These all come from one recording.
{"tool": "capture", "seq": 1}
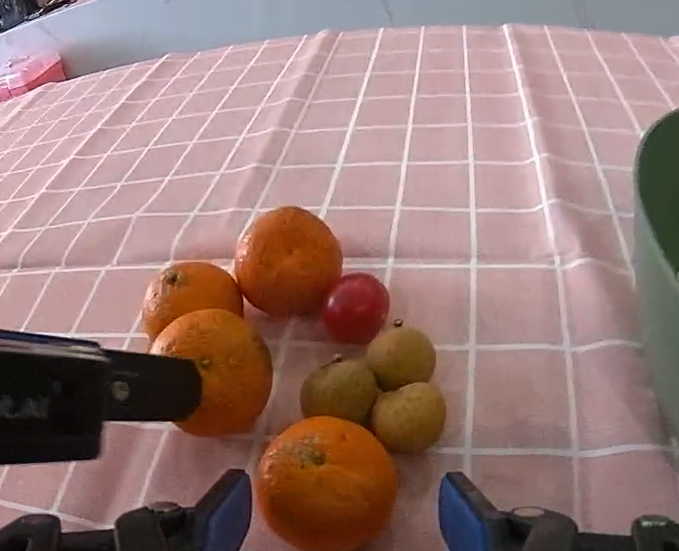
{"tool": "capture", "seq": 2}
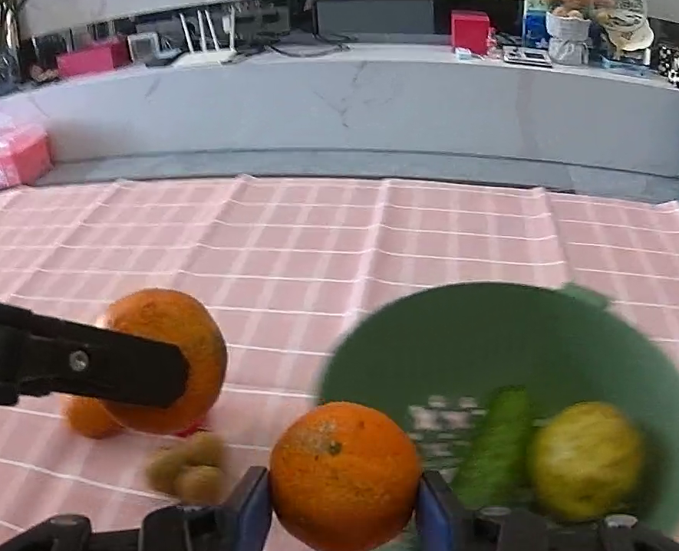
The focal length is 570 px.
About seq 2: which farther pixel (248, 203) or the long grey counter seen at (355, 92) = the long grey counter seen at (355, 92)
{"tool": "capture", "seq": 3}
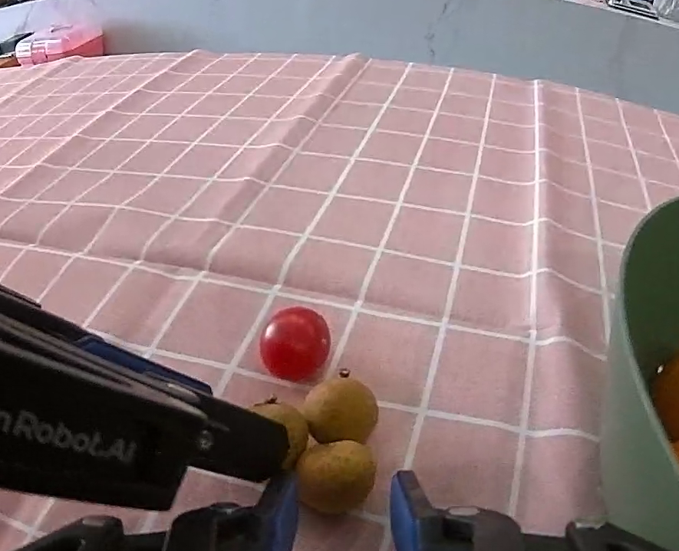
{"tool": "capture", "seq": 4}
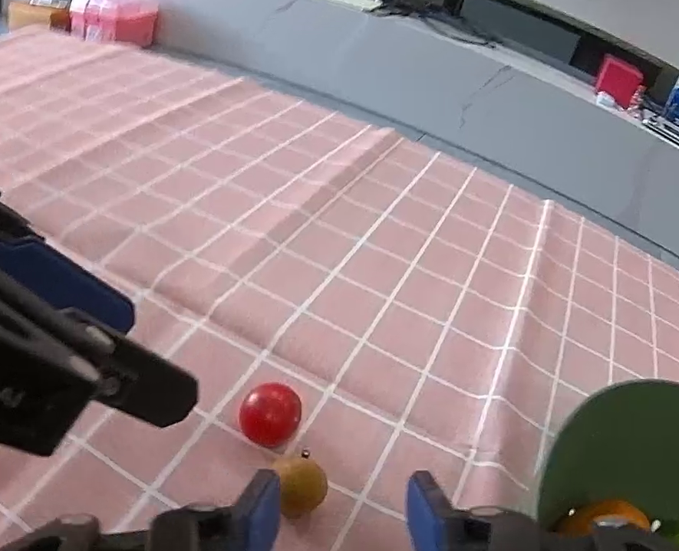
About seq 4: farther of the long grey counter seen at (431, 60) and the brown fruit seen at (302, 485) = the long grey counter
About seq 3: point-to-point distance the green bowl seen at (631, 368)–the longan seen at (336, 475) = 9.4 cm
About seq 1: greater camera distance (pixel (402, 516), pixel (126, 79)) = pixel (126, 79)
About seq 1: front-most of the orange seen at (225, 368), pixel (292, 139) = the orange seen at (225, 368)
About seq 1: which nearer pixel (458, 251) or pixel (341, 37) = pixel (458, 251)
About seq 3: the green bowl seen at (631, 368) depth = 11.7 cm
